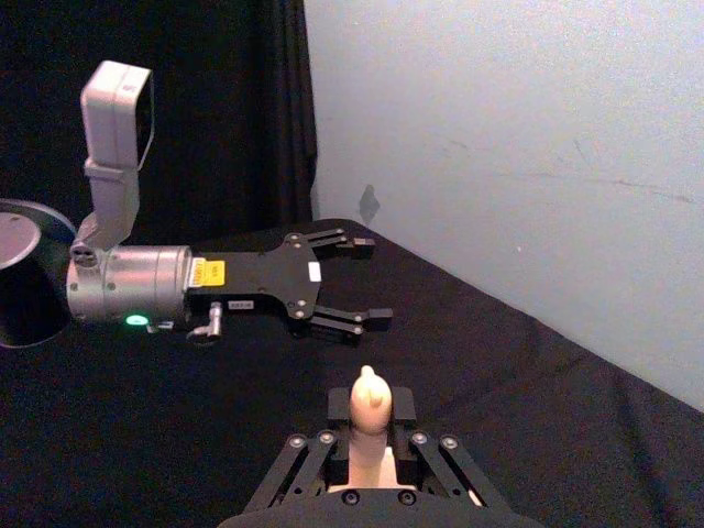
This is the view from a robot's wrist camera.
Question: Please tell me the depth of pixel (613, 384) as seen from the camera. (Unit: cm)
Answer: 40

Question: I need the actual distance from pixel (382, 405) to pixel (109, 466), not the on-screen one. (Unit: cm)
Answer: 27

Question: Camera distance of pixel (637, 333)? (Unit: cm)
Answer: 42

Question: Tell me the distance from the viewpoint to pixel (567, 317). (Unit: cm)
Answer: 48

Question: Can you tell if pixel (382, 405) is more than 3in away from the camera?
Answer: Yes.

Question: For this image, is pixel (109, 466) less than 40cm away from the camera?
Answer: Yes.

